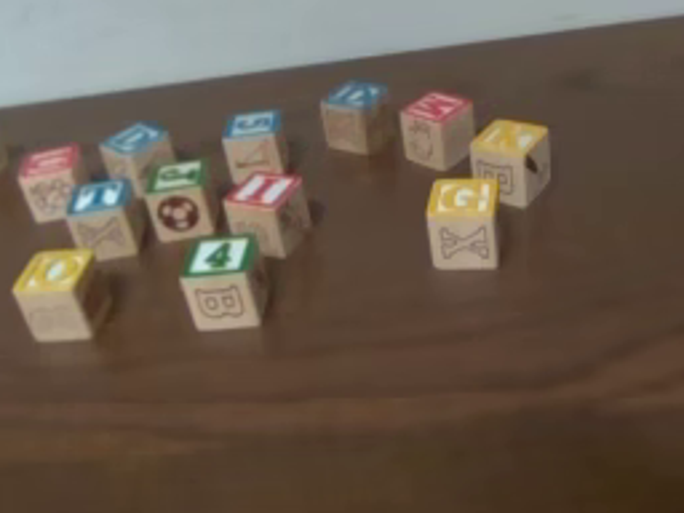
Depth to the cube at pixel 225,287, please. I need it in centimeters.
approximately 37.7 centimetres

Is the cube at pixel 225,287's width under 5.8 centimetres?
yes

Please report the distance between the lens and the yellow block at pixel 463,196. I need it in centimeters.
approximately 39.5 centimetres

